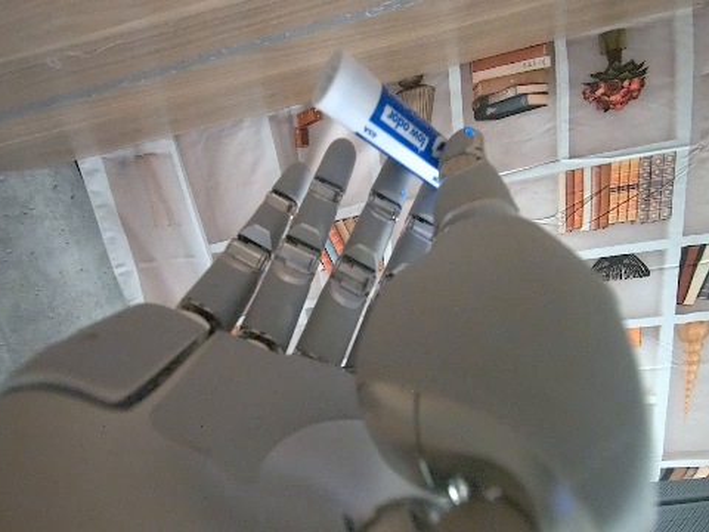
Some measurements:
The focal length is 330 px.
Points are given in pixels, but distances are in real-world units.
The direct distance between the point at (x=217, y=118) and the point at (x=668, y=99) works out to 0.739 metres.
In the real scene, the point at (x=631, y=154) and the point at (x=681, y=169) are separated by 0.087 metres, point to point.
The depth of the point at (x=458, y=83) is 0.574 metres.
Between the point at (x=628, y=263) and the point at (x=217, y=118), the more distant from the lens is the point at (x=628, y=263).
